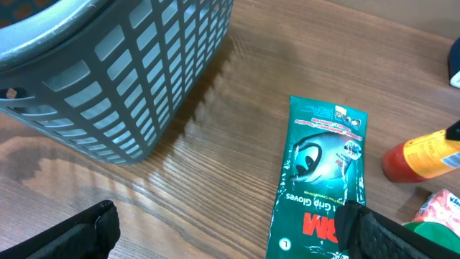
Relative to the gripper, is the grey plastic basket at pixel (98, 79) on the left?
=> Yep.
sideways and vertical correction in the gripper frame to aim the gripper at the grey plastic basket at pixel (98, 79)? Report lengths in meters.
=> The alignment correction needed for the grey plastic basket at pixel (98, 79) in the gripper's own frame is 0.094 m left and 0.032 m up.
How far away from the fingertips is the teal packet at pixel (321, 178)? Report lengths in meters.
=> The fingertips are 0.299 m from the teal packet at pixel (321, 178).
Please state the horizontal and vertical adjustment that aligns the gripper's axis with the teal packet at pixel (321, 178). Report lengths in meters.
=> To line the gripper up with the teal packet at pixel (321, 178) in its own frame, it should move 0.140 m right and 0.151 m down.
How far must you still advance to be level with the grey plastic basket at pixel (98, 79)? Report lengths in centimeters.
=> I'd say 9.3 cm.
